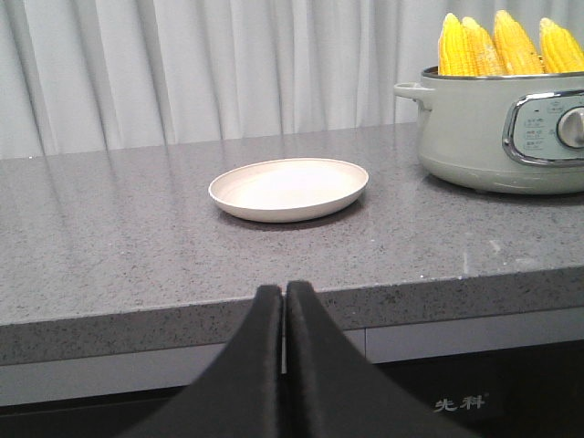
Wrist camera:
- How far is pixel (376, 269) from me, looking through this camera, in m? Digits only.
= 0.392
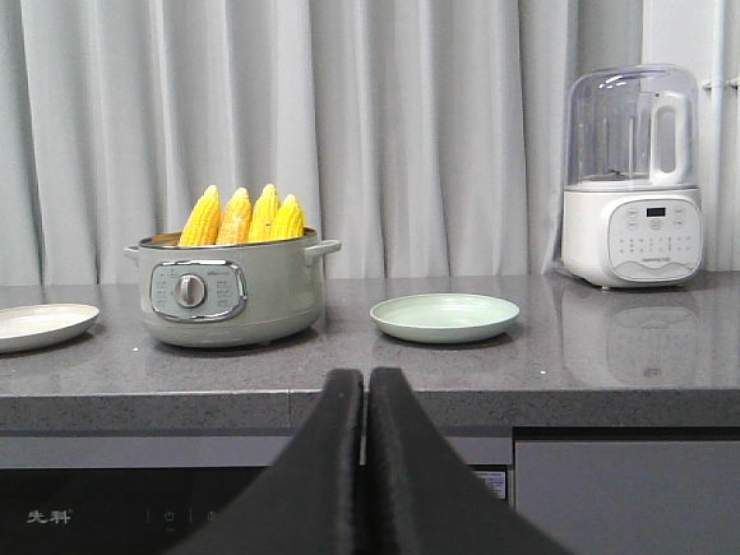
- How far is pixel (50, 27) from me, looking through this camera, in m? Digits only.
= 1.236
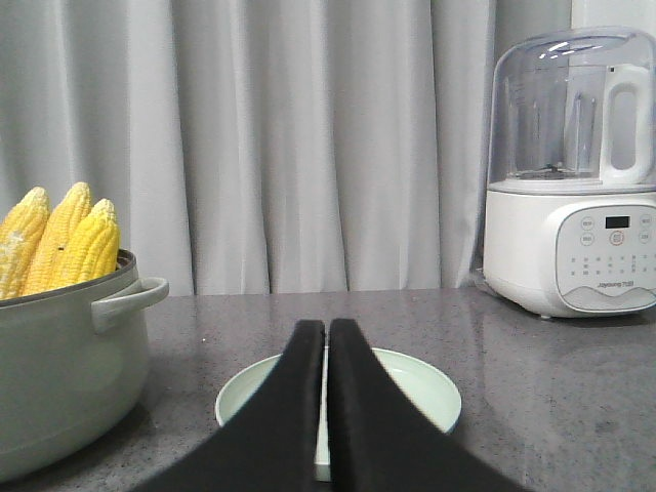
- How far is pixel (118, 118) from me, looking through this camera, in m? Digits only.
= 0.806
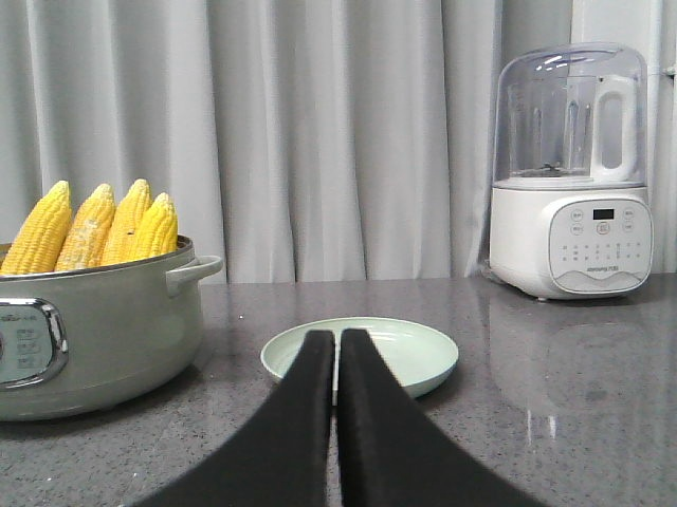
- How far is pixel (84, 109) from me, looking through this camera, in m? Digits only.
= 0.914
